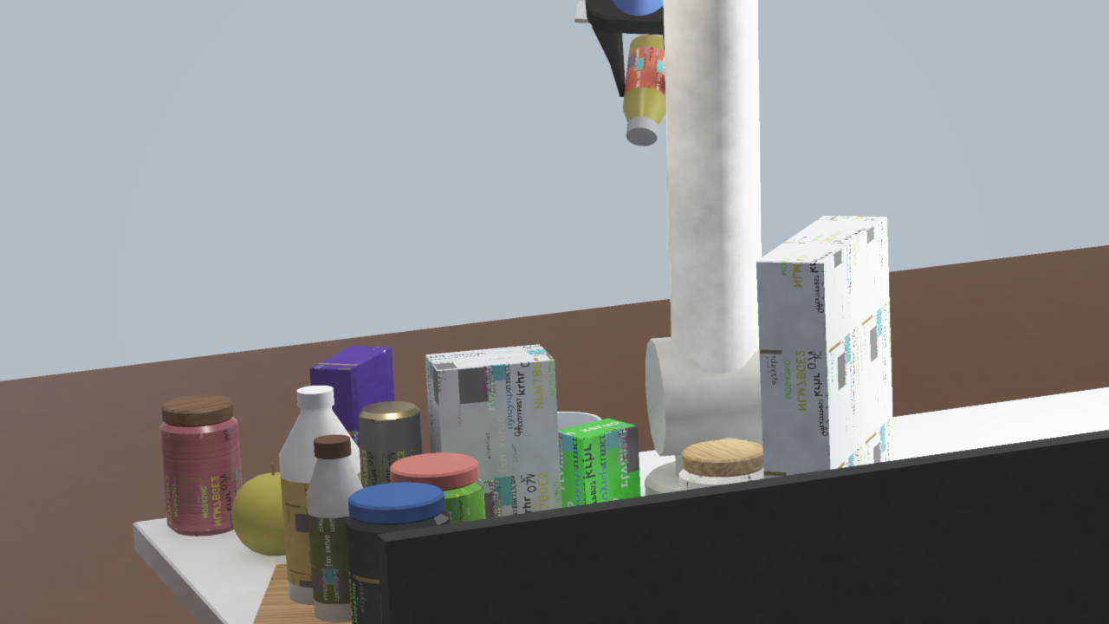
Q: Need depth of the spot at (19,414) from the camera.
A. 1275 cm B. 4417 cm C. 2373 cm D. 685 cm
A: D.
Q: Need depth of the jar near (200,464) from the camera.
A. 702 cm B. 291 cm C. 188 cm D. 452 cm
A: B.
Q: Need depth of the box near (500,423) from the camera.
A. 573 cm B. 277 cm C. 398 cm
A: B.
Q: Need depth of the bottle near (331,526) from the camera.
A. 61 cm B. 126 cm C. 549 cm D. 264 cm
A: D.
